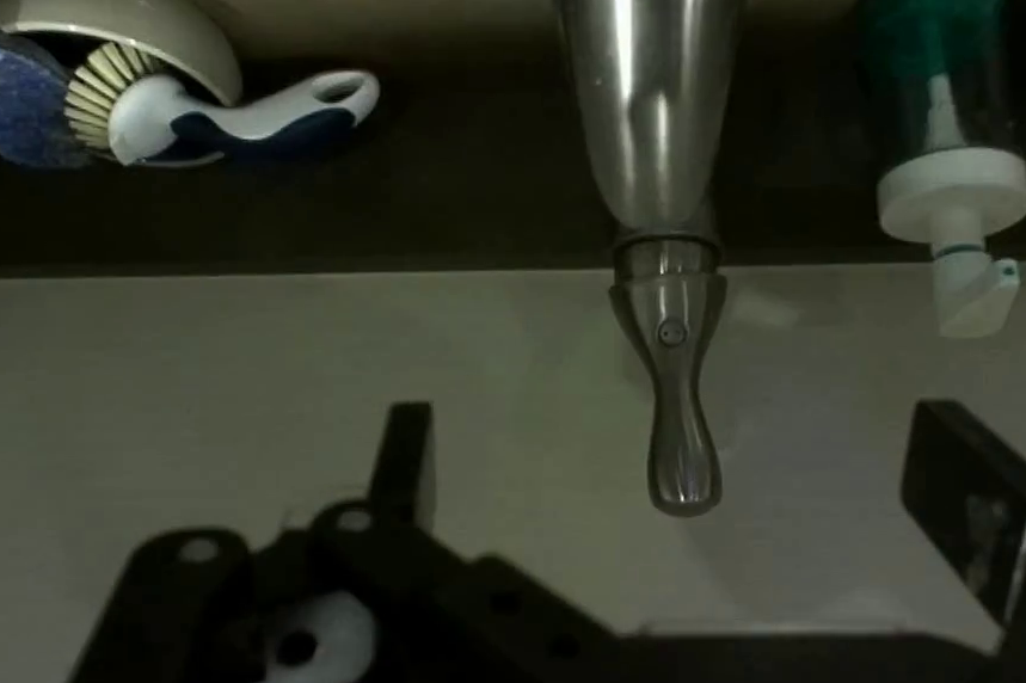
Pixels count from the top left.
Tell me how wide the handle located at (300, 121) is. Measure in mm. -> ~34 mm.
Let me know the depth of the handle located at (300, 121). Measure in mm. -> ~463 mm.
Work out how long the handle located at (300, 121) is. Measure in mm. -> ~102 mm.
